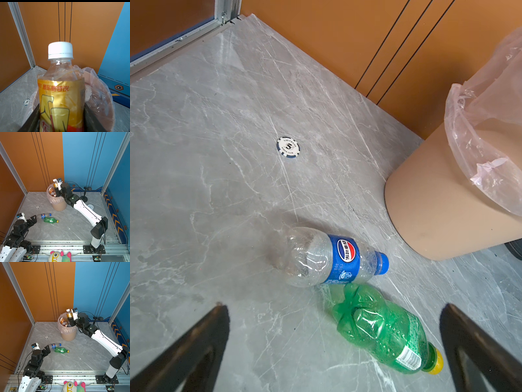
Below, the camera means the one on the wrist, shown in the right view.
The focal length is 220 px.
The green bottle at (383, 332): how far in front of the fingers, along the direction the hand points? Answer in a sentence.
The fingertips would draw level with the green bottle at (383, 332) after a forward move of 0.082 metres.
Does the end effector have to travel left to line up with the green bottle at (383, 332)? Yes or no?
No
